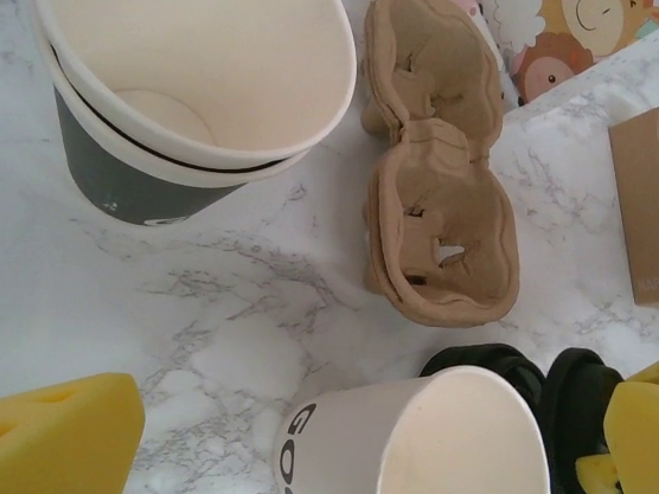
When the white cup and the carrier are compared, the object farther from the robot's fingertips is the carrier.
from the camera's view, the stacked cups is, relative to the carrier, on the left.
the on-screen vertical direction for getting the stacked cups to the white cup is down
